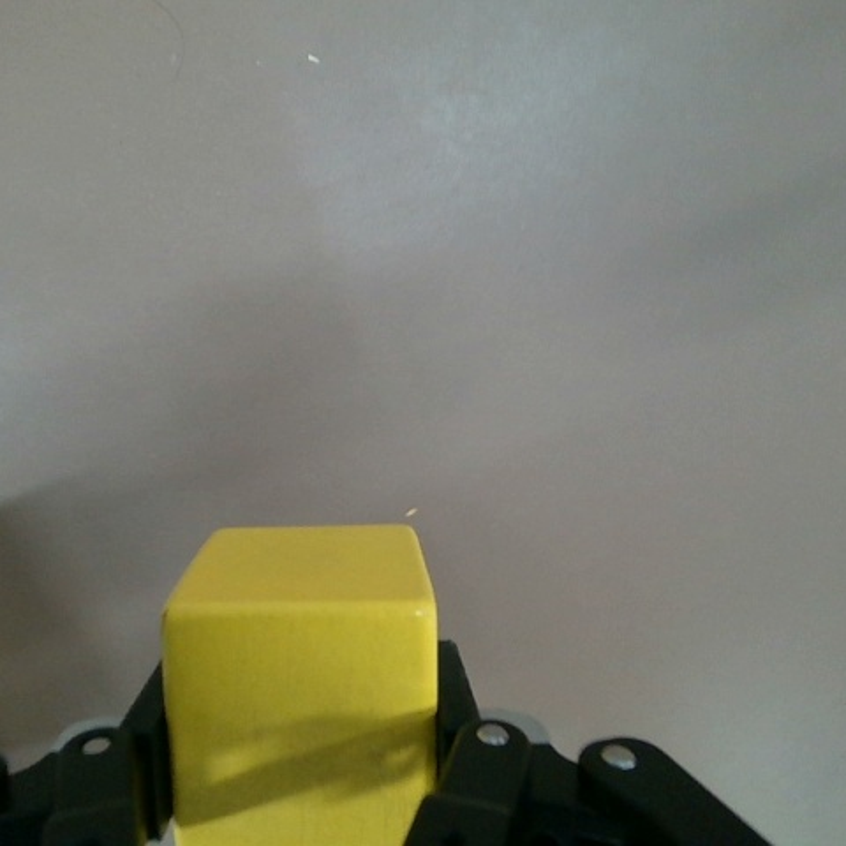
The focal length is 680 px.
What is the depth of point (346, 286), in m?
0.406
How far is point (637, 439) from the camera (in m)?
0.433
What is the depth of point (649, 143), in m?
0.385
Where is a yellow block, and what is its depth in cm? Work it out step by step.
Location: (304, 633)
Endpoints: (166, 685), (436, 685)
Size in pixels = 436 − 166 = 270 px
Actual size ≈ 4.7 cm
Distance from the camera = focal length × actual size / size in pixels = 680 × 4.7 / 270 = 11.8 cm
